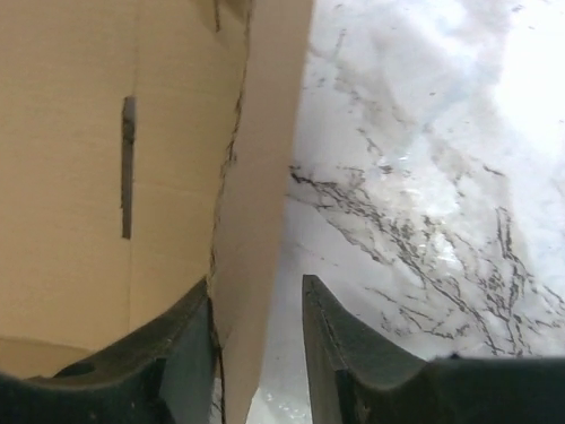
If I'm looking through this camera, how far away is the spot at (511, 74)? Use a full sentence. From the lens, the spot at (511, 74) is about 0.178 m away.
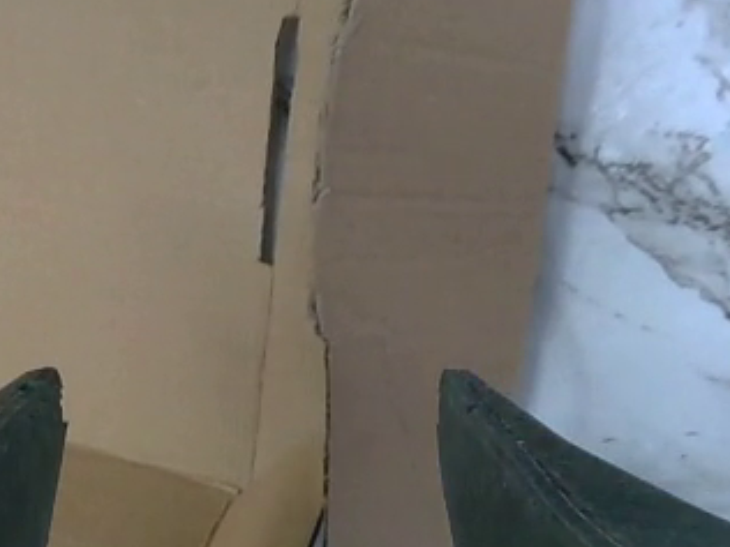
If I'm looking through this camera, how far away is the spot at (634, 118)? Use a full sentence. From the lens, the spot at (634, 118) is about 0.202 m away.
